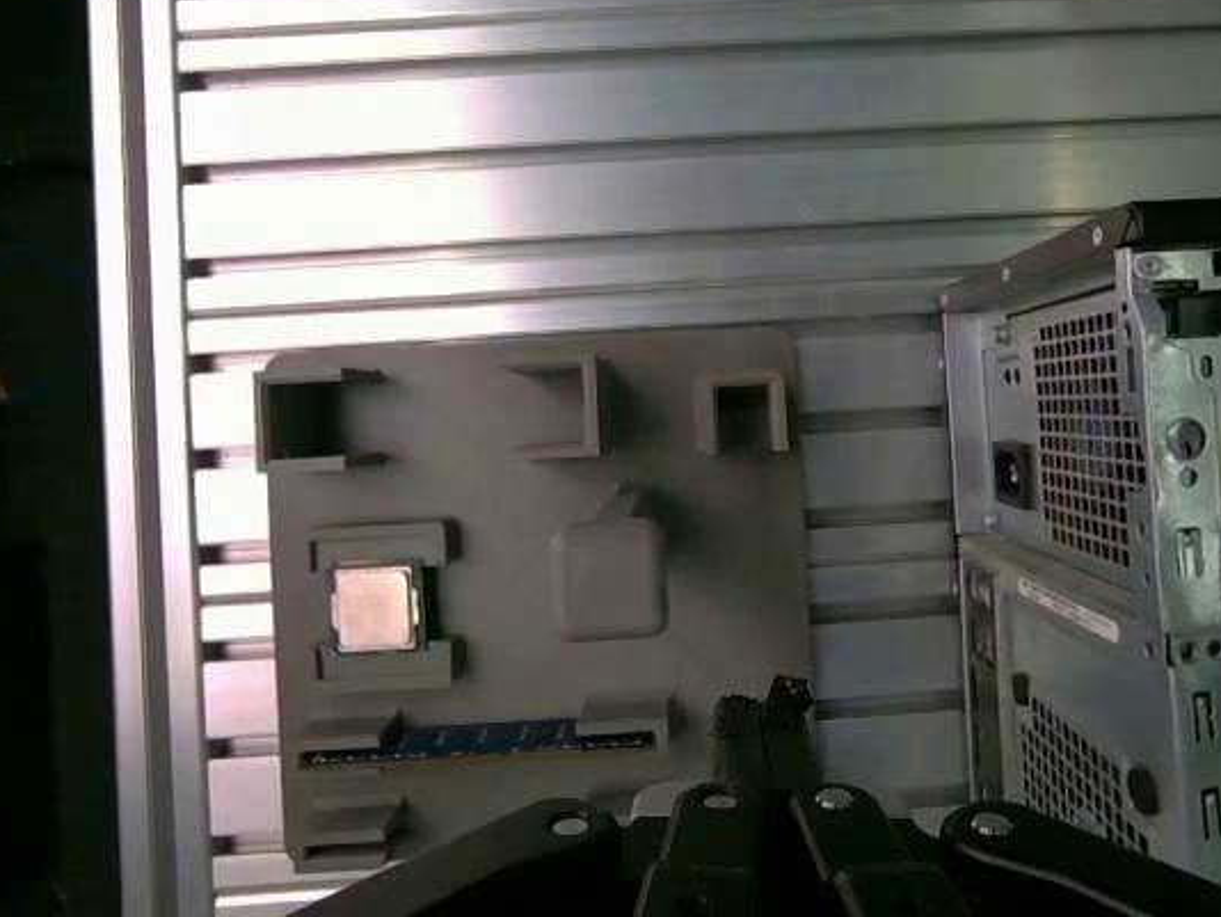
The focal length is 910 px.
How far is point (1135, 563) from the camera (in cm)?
22.1
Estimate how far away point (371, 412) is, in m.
0.375
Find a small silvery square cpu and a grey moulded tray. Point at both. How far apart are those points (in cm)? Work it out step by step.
Small silvery square cpu: pixel (376, 609), depth ≈ 35.7 cm
Grey moulded tray: pixel (490, 508), depth ≈ 37.3 cm
Offset across the image ≈ 5.6 cm
Depth offset = 37.3 − 35.7 = 1.6 cm
Total distance = √(offset across the image² + depth offset²) = √(5.6² + 1.6²) = 5.8 cm
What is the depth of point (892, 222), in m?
0.387
